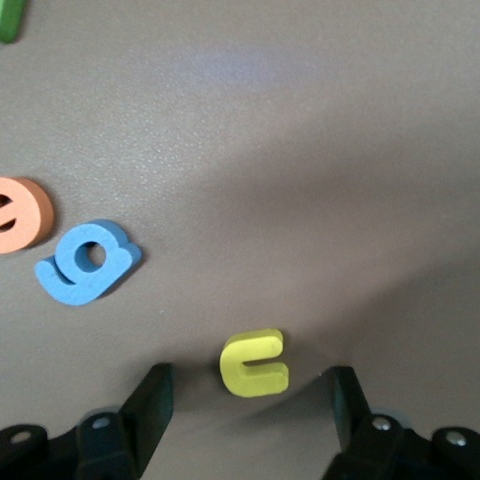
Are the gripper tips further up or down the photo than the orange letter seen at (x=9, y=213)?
down
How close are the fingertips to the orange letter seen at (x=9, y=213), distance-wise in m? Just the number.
0.113
